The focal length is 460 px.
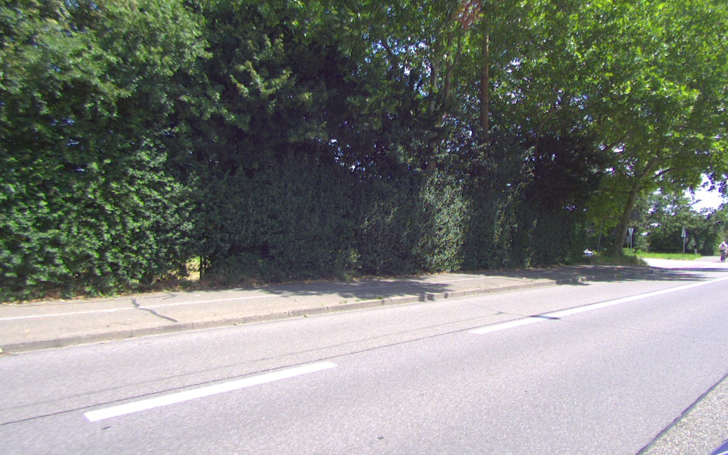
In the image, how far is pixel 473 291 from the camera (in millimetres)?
13548

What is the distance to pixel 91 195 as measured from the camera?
9.69 m

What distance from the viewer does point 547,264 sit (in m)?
23.6

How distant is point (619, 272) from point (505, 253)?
511 centimetres

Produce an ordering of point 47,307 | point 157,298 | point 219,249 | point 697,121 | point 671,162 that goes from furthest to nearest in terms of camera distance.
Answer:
point 671,162
point 697,121
point 219,249
point 157,298
point 47,307

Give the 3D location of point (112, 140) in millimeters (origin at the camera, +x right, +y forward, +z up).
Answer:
(-5538, 9922, 1851)

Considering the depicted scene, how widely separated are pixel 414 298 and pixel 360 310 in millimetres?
2352

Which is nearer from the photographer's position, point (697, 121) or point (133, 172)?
point (133, 172)

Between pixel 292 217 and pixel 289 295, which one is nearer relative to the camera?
pixel 289 295

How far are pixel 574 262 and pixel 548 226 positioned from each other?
3297mm

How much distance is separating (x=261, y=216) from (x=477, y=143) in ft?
36.6

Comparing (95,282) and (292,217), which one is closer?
(95,282)

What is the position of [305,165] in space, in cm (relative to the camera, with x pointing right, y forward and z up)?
(-182, 1415, 183)

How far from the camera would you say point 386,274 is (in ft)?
52.7

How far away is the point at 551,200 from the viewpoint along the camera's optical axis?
81.4 feet

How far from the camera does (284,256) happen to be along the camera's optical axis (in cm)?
1327

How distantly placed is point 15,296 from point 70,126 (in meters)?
3.52

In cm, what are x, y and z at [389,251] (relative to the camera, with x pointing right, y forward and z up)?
(89, 1605, -81)

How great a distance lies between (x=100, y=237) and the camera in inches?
388

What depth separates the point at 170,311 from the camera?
846 centimetres

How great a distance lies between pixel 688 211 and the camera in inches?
2772

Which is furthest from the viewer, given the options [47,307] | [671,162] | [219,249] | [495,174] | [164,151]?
[671,162]

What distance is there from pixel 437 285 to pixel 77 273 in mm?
9369
